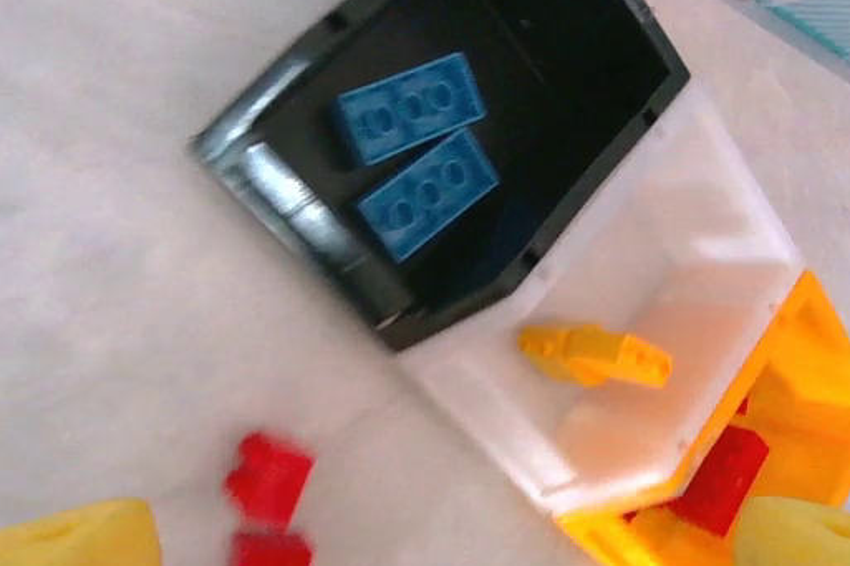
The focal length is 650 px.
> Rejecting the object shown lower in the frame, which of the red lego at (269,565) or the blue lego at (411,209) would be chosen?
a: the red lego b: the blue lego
b: the blue lego
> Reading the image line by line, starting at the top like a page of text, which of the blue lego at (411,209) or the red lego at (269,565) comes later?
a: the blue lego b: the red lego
b: the red lego
